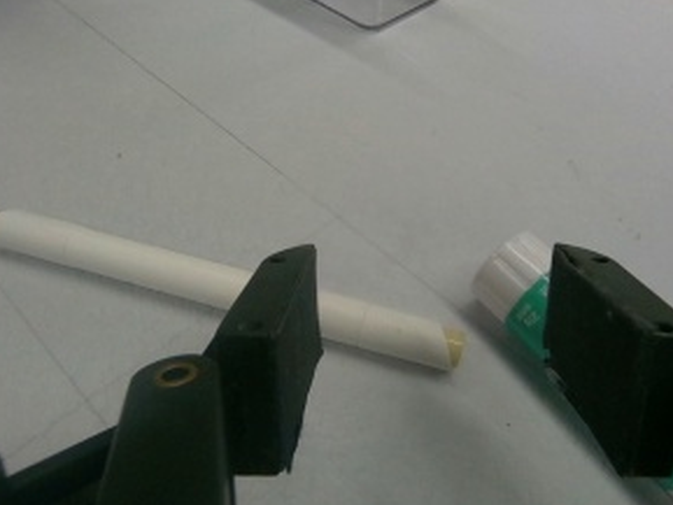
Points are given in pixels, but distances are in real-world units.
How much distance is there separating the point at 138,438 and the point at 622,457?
0.065 meters

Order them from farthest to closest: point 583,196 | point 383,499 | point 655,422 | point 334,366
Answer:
point 583,196, point 334,366, point 383,499, point 655,422

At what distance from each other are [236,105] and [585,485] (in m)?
0.185

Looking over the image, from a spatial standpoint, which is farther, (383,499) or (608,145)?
(608,145)

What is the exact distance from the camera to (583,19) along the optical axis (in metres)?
0.263

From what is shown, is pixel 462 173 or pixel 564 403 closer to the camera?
pixel 564 403

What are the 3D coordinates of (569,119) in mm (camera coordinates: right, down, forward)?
(102, -58, 212)

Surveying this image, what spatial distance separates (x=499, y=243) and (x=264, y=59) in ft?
0.458

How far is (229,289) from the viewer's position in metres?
0.149

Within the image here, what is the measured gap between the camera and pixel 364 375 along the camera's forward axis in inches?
5.63

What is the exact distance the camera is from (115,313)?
0.157m

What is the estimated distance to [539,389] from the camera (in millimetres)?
139

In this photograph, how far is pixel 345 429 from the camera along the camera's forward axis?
0.441ft

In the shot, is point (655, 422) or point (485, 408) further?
point (485, 408)

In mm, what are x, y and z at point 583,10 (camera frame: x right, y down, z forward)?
(137, -135, 269)

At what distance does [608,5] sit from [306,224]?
231 mm

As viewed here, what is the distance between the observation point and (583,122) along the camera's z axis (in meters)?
0.211

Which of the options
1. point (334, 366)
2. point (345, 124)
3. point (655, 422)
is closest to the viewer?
point (655, 422)

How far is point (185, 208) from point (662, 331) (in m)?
0.154

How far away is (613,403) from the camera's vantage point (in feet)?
0.238

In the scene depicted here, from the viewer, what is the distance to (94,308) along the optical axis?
15.8 centimetres

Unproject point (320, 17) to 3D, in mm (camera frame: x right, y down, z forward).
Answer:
(-8, -120, 259)
